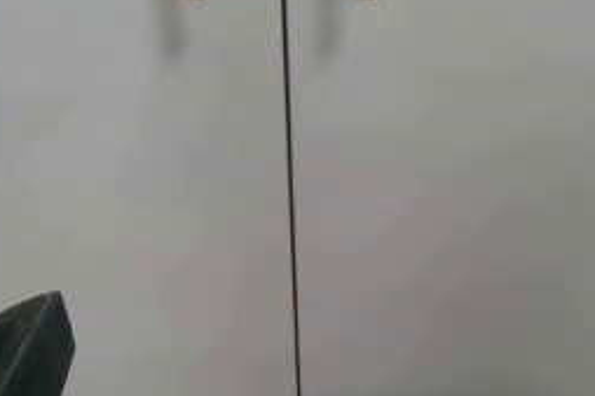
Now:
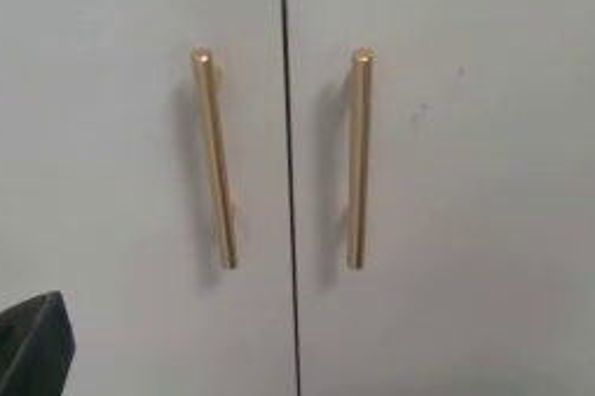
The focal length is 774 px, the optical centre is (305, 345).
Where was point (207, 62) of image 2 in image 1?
out of view
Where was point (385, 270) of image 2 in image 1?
[402, 37]
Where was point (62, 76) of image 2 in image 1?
out of view
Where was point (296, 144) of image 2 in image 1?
out of view
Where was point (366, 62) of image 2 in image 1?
out of view
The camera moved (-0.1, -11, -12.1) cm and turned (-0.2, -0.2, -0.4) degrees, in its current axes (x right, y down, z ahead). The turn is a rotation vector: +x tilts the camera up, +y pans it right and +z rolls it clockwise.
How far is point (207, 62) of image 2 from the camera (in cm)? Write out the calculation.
Same point in image 1: out of view, so can't triangulate
Estimated depth ≈ 37.1 cm
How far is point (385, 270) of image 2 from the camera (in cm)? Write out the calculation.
Same point in image 1: (402, 37)
Lens distortion: small
Corrected for the turn = (402, 37) rotated by (0.2, 0.2, 0.4) degrees = (407, 34)
Parallax in y = 34 - 270 = -236 px
Pixels from centre = 34 - 345 = -311 px
Depth = (focal length × move down - pixels from centre × move ahead) / parallax = (774 × (-11) - (-311) × (-12.1)) / (-236) = (-8514 - 3763.1) / (-236) = -12277.1 / (-236) = 52.0 cm
